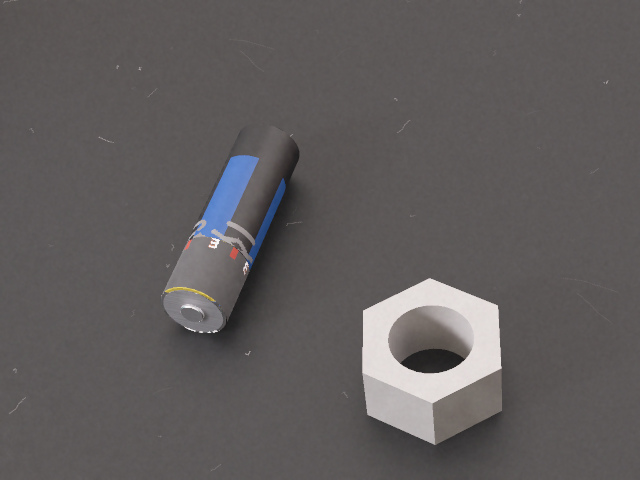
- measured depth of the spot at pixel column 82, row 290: 536 mm
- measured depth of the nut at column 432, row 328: 501 mm
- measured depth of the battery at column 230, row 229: 520 mm
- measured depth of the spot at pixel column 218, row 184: 535 mm
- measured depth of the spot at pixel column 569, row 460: 479 mm
